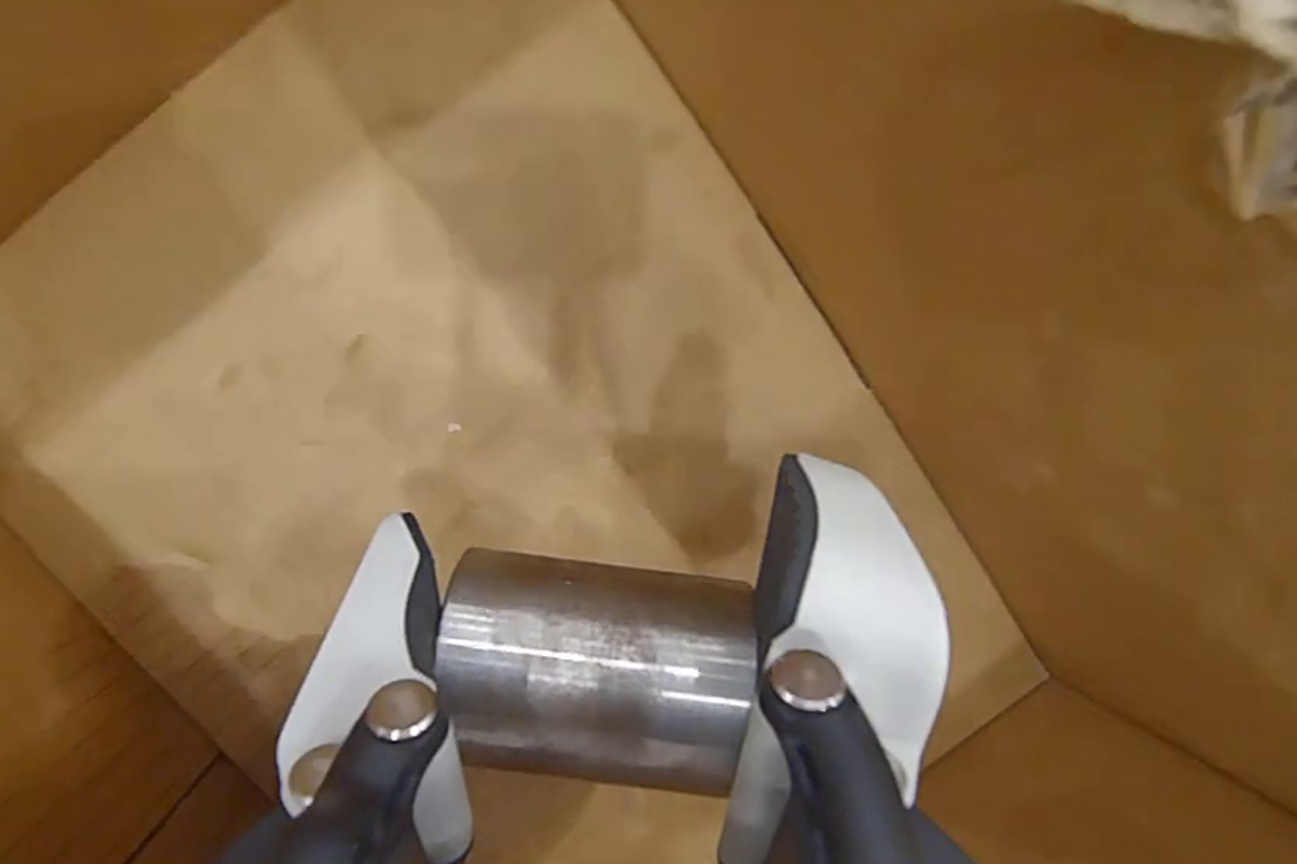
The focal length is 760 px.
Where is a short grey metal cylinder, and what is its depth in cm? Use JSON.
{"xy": [568, 671], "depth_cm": 10.9}
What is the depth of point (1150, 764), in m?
0.19
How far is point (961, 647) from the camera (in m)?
0.24
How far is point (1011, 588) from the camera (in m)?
0.22
